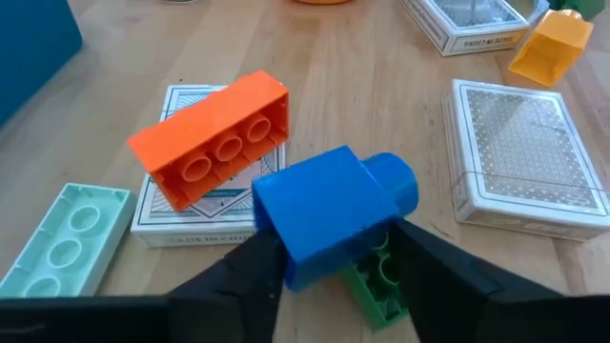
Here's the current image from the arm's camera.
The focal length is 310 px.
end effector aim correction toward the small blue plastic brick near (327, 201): 0.4 centimetres to the left / 1.5 centimetres up.
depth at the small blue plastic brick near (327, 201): 9.5 centimetres.
